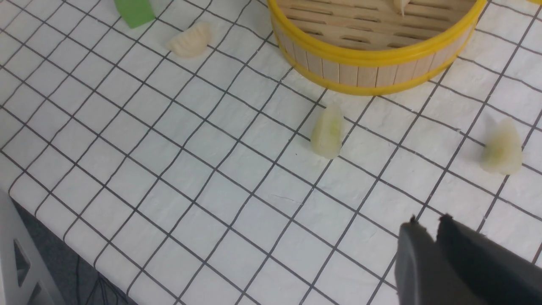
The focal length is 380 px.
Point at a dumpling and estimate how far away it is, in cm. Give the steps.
Position in the image: (187, 45)
Edges: (174, 53), (210, 31)
Size in the image = sqrt((210 - 174)**2 + (53 - 31)**2) = 42 px
Actual size ~ 5.1 cm
Depth = focal length * actual size / size in the image = 380 * 5.1 / 42 = 46.1 cm
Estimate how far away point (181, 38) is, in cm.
44.5
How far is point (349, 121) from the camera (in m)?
0.398
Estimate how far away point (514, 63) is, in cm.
39.1
